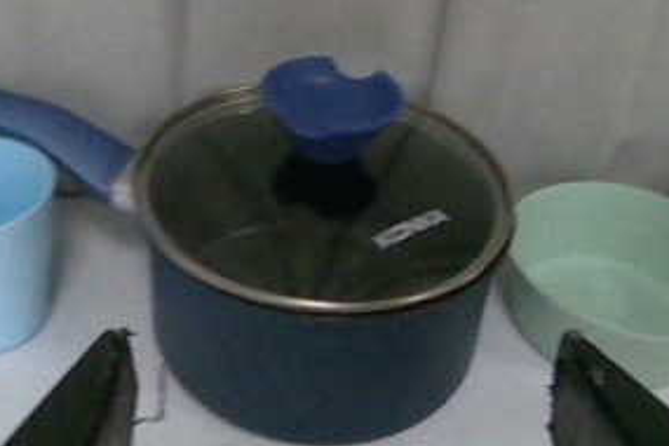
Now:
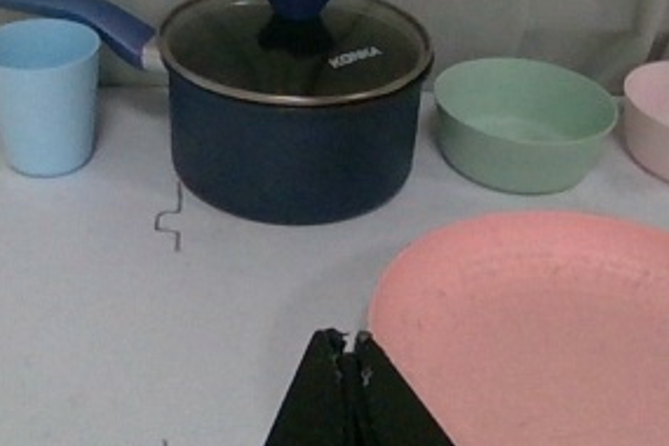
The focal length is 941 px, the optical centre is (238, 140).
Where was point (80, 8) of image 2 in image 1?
[30, 124]
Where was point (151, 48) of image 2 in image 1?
[125, 183]
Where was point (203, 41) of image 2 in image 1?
[195, 183]
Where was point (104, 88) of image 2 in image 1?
[63, 204]
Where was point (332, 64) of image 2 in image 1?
[378, 242]
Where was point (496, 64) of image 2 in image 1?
[583, 190]
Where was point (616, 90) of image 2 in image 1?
out of view
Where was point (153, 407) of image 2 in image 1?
out of view
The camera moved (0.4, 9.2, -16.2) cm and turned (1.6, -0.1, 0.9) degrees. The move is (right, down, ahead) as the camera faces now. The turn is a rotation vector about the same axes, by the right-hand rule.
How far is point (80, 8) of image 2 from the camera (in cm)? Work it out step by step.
Same point in image 1: (30, 124)
Lens distortion: small
Without the rotation = (30, 124) rotated by (-1.6, 0.1, -0.9) degrees = (32, 154)
Parallax in y = 154 - 8 = 146 px
Pixels from centre = 154 - 140 = 14 px
Depth = (focal length × move down - pixels from centre × move ahead) / parallax = (941 × 9.2 - 14 × (-16.2)) / 146 = (8657.2 - (-226.8)) / 146 = 8884 / 146 = 60.8 cm
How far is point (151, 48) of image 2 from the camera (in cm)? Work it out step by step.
Same point in image 1: (125, 183)
Lens distortion: small
Without the rotation = (125, 183) rotated by (-1.6, 0.1, -0.9) degrees = (127, 211)
Parallax in y = 211 - 48 = 163 px
Pixels from centre = 211 - 140 = 71 px
Depth = (focal length × move down - pixels from centre × move ahead) / parallax = (941 × 9.2 - 71 × (-16.2)) / 163 = (8657.2 - (-1150.2)) / 163 = 9807.4 / 163 = 60.2 cm
